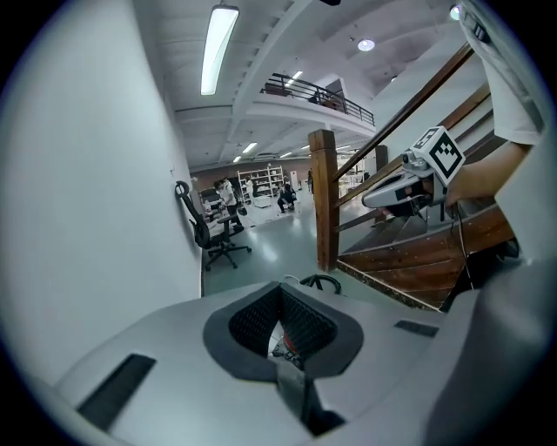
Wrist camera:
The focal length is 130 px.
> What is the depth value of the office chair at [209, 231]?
1370 mm
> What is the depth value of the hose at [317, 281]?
974 mm
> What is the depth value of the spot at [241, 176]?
5048 mm
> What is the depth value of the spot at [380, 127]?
1440 mm
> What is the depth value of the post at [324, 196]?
1014 mm
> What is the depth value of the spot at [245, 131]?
3533 mm
